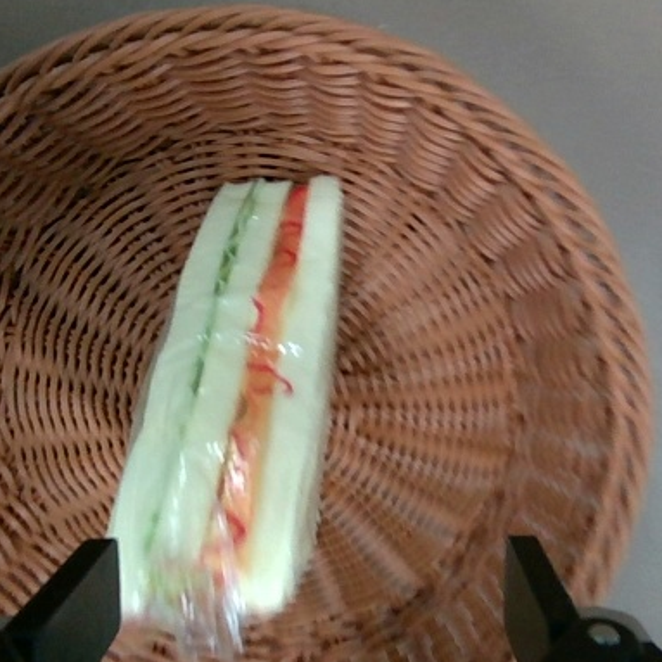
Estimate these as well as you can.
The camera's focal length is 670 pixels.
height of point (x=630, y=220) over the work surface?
about 0 mm
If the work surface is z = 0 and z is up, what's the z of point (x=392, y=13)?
about 0 mm
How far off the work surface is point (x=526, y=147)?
about 60 mm
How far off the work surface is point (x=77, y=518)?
about 19 mm
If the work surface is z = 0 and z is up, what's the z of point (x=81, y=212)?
about 19 mm
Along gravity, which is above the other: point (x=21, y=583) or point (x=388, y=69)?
point (x=388, y=69)
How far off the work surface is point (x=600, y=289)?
about 56 mm
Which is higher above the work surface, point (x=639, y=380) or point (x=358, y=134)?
point (x=639, y=380)
